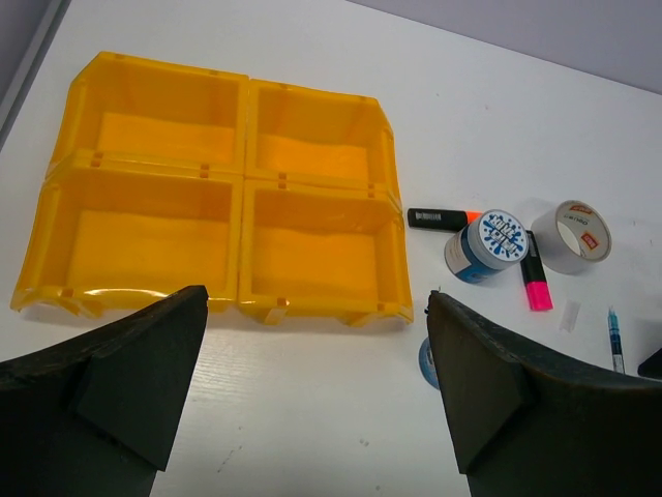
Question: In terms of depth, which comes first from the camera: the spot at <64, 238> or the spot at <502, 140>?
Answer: the spot at <64, 238>

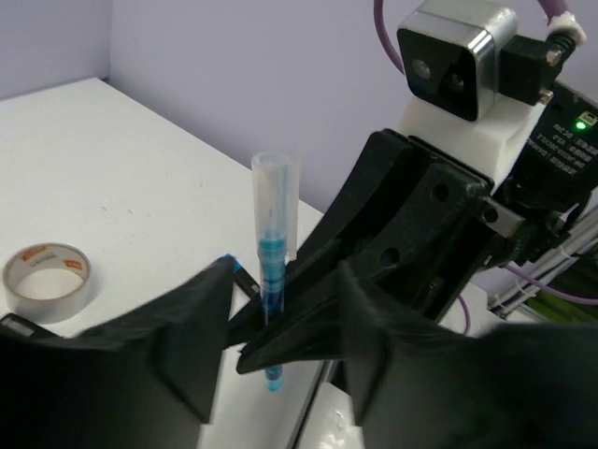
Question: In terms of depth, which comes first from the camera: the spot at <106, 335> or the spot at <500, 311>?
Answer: the spot at <106, 335>

